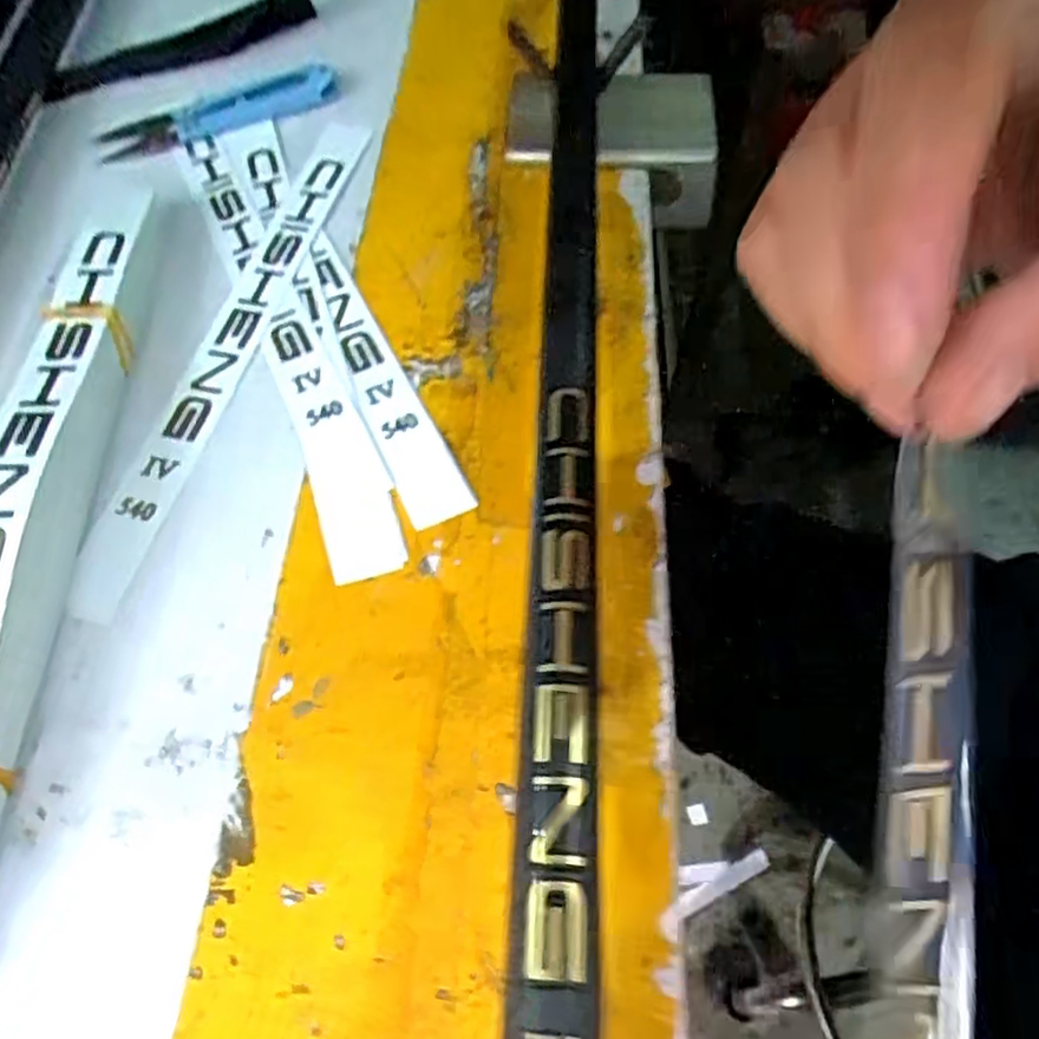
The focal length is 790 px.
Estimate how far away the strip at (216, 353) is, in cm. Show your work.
Endpoints: (346, 126), (76, 619)
Physical span ≈ 19.7 cm
Span in pixels = √((346 - 76)² + (619 - 126)²) = 562 px
Depth = focal length × physical span / span in pixels = 790 × 19.7 / 562 = 27.7 cm
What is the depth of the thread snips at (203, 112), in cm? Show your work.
Endpoints: (102, 154), (339, 78)
Physical span ≈ 10.4 cm
Span in pixels = √((339 - 102)² + (154 - 78)²) = 249 px
Depth = focal length × physical span / span in pixels = 790 × 10.4 / 249 = 33.0 cm
